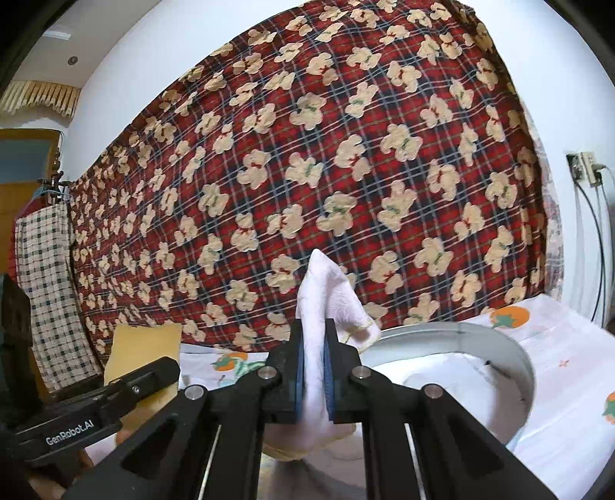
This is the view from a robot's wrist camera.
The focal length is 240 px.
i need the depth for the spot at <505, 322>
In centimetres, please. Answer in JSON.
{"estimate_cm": 31.8}

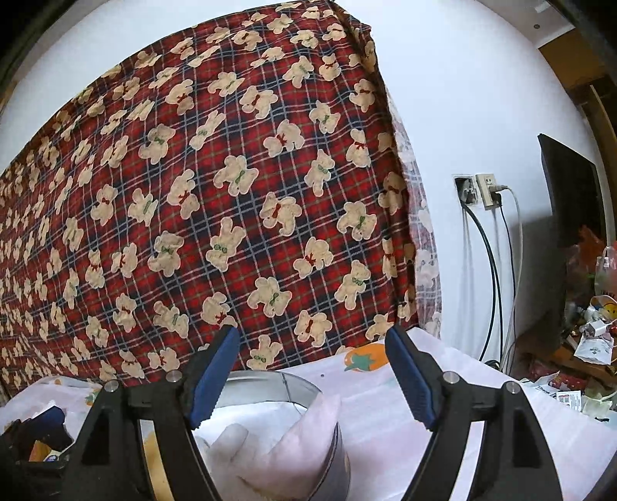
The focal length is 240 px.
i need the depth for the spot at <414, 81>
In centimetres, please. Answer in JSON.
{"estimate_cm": 42.9}

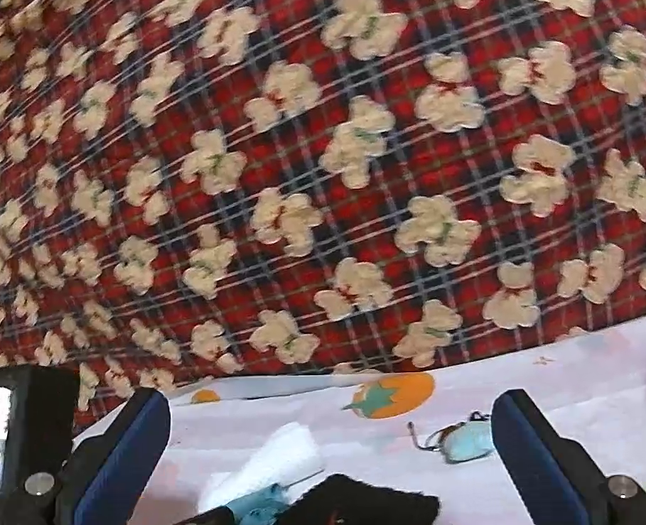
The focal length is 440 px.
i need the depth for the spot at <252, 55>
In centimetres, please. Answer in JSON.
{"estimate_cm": 40.1}

